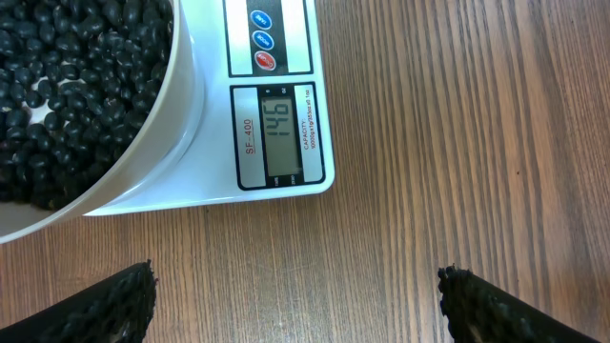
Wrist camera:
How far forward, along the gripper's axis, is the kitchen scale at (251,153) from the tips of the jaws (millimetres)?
111 mm.
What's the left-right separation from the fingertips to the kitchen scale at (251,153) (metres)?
Left by 0.034 m.
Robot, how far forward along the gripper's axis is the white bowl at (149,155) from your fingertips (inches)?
1.9 in.
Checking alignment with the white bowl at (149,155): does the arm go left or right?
Left.
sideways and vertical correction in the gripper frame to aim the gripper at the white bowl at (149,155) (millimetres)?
Left by 66 mm, up by 21 mm.
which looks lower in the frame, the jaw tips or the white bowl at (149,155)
The jaw tips.
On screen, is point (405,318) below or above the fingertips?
Below.
